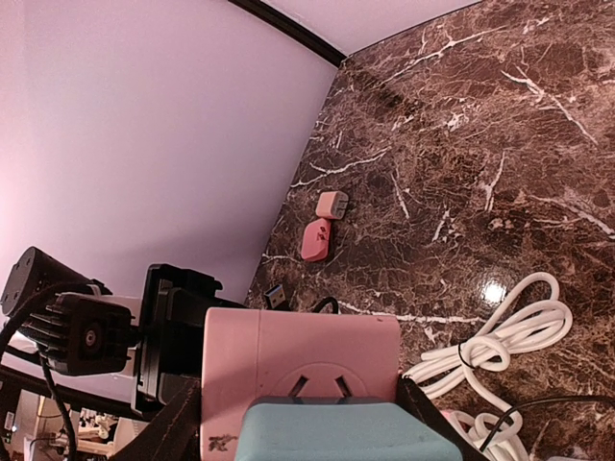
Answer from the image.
The camera sees the surface at <437, 130> at a depth of 39.7 cm.
Comparing the surface at <303, 118> and the surface at <101, 239>, the smaller distance from the camera belongs to the surface at <101, 239>.
Along the camera's viewing axis, the surface at <283, 247> is 64.2 cm out.
By my estimate, the surface at <199, 283> is 22.6 cm from the camera.
Between the surface at <405, 427> and the surface at <385, 371>, the one more in the foreground is the surface at <405, 427>.
The direct distance between the surface at <101, 239> and the surface at <303, 118> works out to 53.5 cm.
The surface at <199, 283> and the surface at <405, 427> are 18.9 cm apart.
